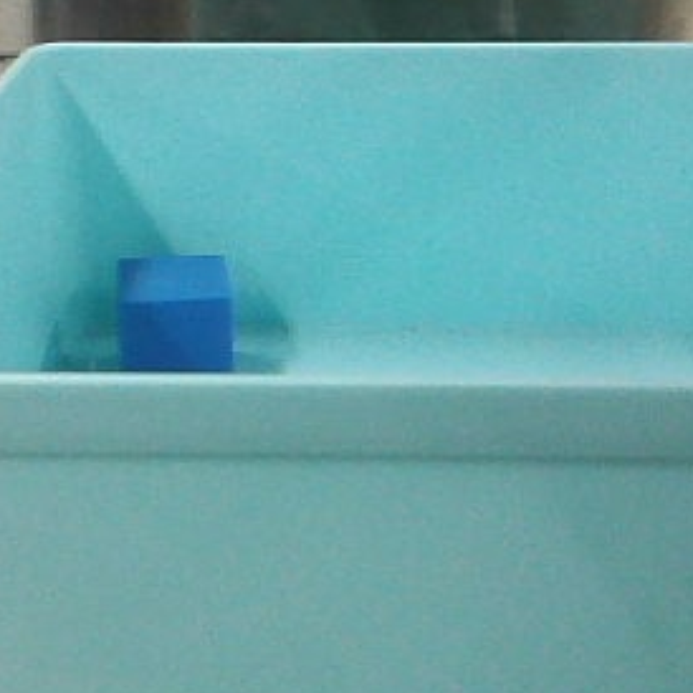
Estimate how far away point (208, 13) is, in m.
0.633
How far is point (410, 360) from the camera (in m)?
0.416
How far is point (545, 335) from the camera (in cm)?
42.9
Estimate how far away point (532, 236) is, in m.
0.419
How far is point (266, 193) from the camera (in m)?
0.421
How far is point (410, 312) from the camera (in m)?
0.432
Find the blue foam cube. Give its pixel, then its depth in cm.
(178, 312), 37.6 cm
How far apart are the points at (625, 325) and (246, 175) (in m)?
0.141
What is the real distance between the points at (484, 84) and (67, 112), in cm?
13.8
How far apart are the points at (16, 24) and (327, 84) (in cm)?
27.8
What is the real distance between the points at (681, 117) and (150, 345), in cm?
18.9
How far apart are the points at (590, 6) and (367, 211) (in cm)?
26.4
